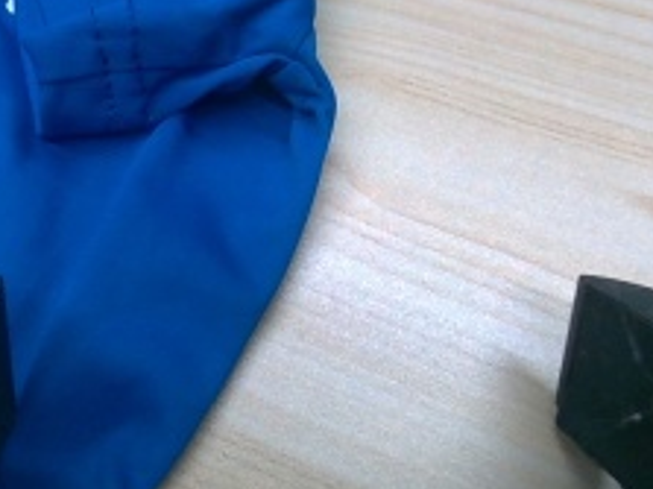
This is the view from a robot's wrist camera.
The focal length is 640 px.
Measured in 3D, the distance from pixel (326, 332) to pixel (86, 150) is 5.3 centimeters.
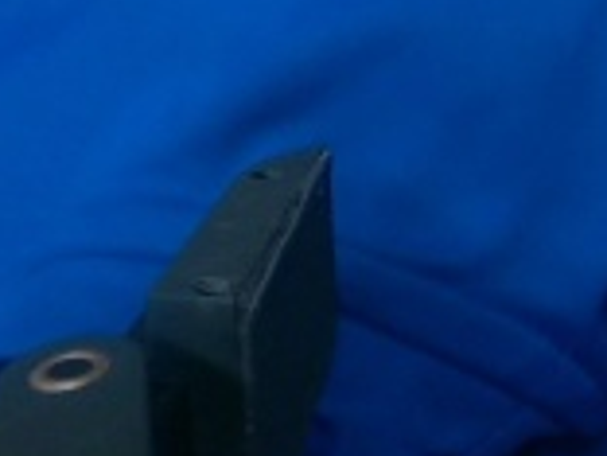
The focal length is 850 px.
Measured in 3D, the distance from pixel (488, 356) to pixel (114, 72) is 9.5 centimeters.
